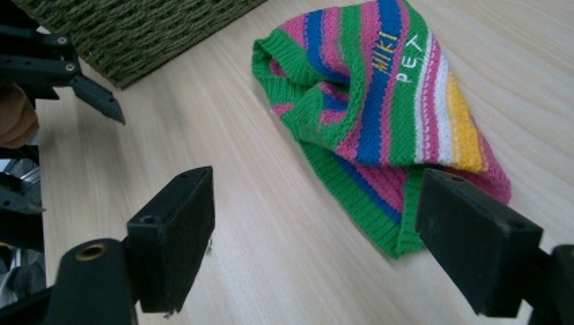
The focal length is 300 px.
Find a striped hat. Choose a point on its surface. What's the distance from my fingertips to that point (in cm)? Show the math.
Where the fingertips would meet: pixel (309, 179), depth ~ 11.2 cm
Striped hat: pixel (355, 77), depth ~ 18.7 cm
Forward = object depth - fingertip depth = 18.7 - 11.2 = 7.5 cm
Right of the fingertips ~ 3.5 cm
Down from the fingertips ~ -6.0 cm
Distance = sqrt(forward**2 + right**2 + down**2) = sqrt(7.5**2 + 3.5**2 + (-6.0)**2) = 10.2 cm
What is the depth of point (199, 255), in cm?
8.4
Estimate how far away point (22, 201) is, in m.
0.190
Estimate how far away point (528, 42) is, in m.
0.207
